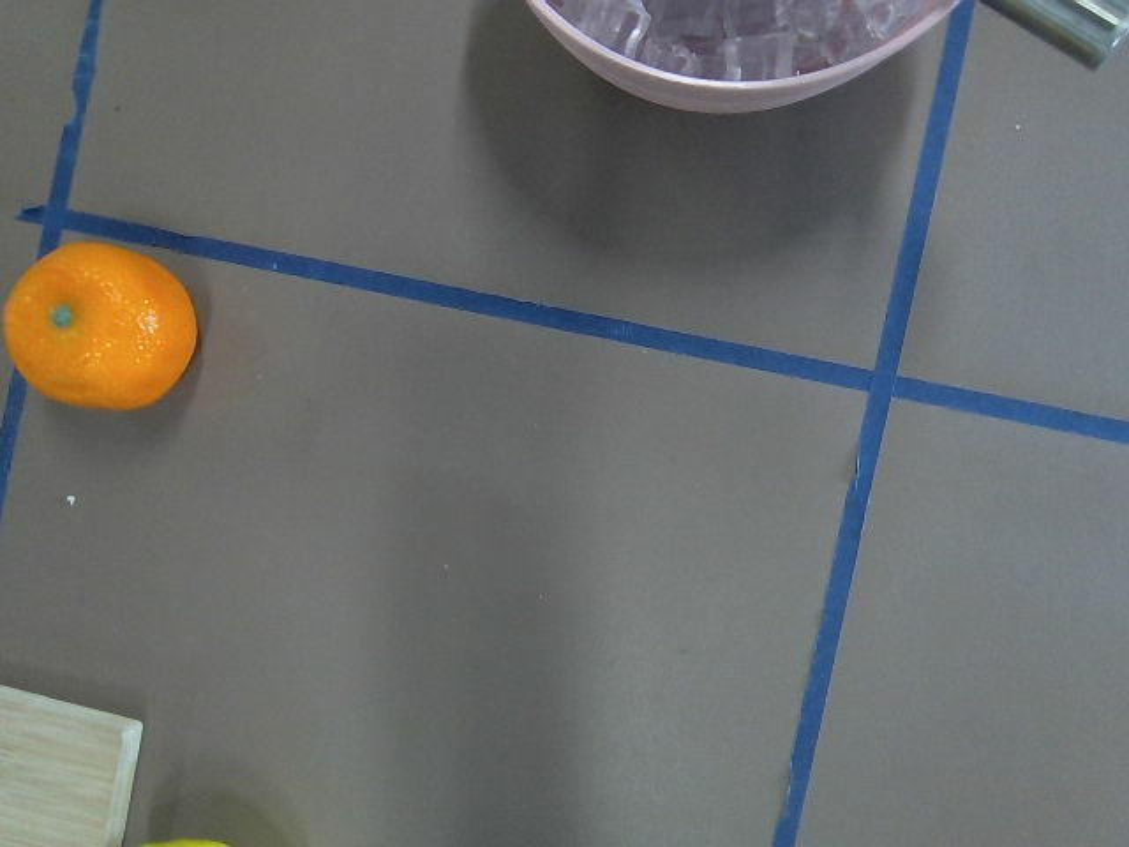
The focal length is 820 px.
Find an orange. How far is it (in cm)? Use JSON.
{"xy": [99, 322], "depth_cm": 34.0}
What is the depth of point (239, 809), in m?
0.388
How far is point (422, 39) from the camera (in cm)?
38.3
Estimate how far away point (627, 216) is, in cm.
37.8
